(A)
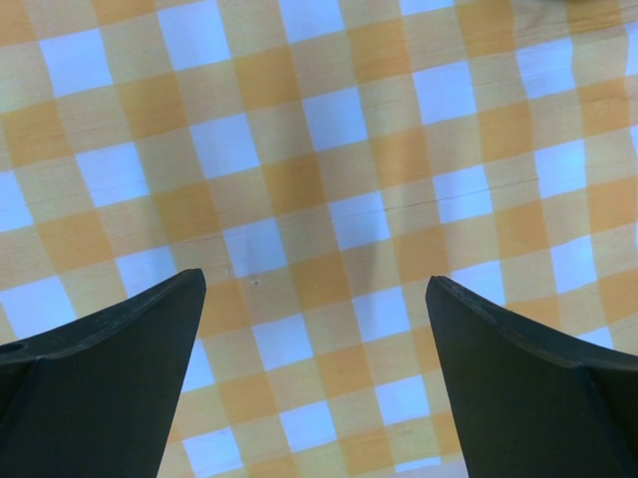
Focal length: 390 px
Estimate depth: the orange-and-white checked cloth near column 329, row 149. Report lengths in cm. 18.6
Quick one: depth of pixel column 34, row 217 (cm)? 17.9
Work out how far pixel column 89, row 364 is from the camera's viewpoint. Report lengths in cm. 7.7
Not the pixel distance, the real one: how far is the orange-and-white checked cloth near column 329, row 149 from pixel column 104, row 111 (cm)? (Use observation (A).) 10.4
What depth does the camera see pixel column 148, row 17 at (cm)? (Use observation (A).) 16.9
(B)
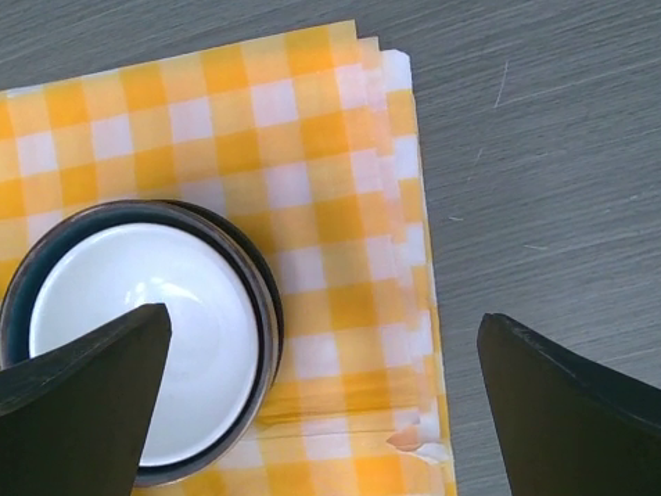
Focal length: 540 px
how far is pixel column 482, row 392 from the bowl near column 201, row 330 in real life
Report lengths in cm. 16.0
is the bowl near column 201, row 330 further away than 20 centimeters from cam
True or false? True.
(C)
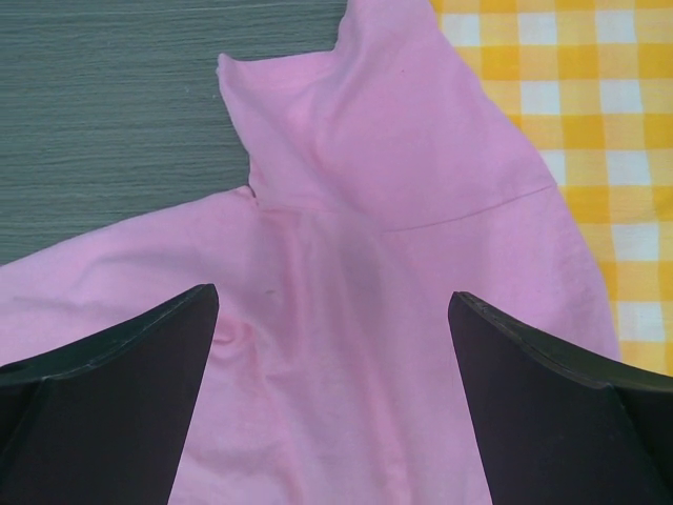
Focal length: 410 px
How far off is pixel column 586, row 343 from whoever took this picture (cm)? 24.0
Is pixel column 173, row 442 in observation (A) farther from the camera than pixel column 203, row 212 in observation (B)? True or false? False.
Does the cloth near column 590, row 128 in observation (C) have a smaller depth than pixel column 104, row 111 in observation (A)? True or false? False.
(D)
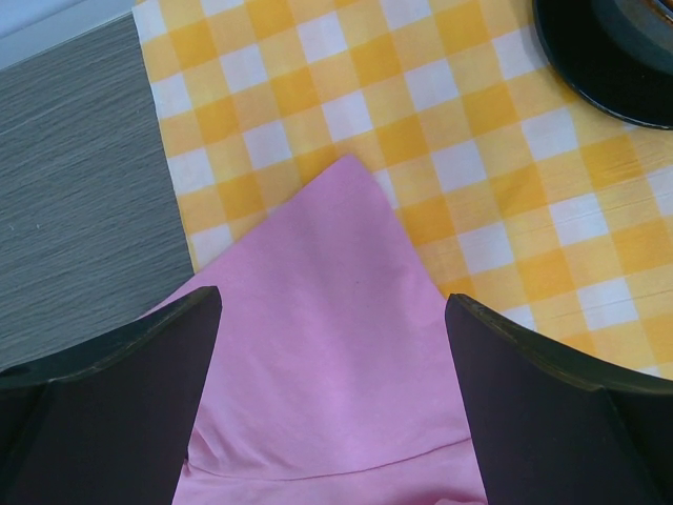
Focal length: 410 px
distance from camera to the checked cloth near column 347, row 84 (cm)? 24.7
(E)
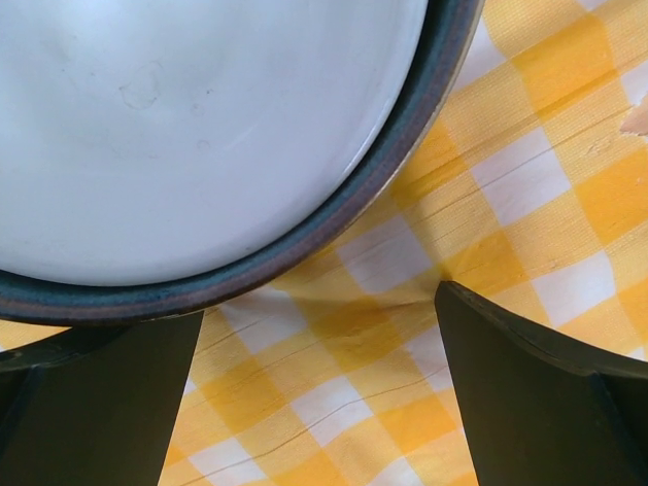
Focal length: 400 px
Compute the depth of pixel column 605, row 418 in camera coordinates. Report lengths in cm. 6.1
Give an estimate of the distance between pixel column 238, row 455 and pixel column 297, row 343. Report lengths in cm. 5.9
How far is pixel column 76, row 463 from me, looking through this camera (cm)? 7.8
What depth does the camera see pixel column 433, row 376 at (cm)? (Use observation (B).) 30.8
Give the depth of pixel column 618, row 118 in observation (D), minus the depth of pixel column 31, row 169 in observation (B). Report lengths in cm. -12.8
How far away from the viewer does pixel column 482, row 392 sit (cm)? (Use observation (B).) 30.5
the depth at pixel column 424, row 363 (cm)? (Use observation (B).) 30.9
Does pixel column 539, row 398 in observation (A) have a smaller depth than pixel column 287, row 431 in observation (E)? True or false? True.
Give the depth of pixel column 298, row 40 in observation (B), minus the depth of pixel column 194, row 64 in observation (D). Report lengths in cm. 6.4
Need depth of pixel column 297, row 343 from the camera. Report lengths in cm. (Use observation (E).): 15.5
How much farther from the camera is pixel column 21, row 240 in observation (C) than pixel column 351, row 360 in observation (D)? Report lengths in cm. 3.9
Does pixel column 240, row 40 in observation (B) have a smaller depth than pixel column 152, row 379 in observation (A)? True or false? False.
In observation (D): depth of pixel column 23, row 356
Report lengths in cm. 28.6
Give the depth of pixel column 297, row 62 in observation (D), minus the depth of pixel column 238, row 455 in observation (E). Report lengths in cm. 8.1
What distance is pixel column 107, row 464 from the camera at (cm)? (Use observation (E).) 8.7
